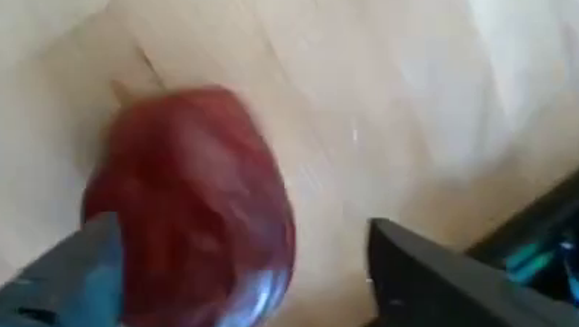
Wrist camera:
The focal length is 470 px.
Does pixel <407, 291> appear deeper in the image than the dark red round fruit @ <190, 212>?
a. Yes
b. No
b
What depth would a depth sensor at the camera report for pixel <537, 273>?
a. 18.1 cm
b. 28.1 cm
b
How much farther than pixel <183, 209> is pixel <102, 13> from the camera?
2.3 cm.
